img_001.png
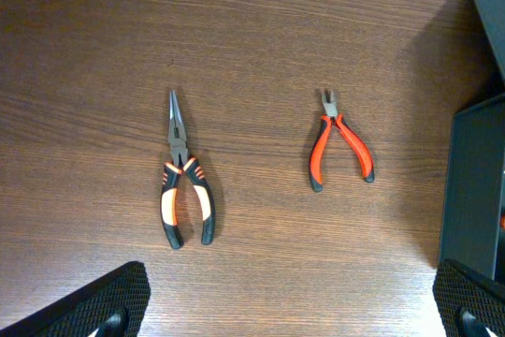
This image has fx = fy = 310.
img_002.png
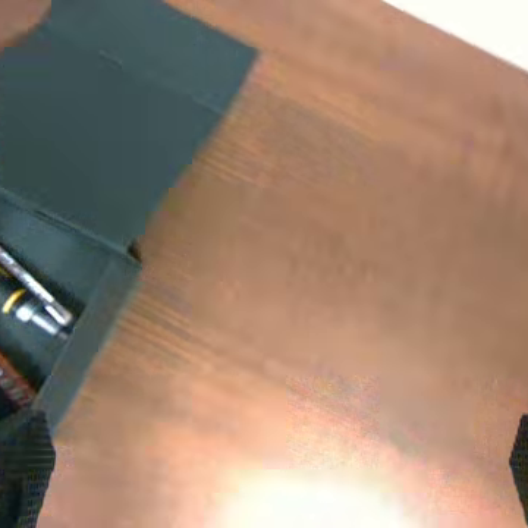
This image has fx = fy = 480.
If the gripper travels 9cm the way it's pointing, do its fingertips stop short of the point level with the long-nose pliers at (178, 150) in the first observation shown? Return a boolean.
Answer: true
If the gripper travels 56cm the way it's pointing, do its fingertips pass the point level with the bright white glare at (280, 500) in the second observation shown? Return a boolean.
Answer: true
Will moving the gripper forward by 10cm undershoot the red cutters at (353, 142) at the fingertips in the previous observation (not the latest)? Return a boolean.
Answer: true
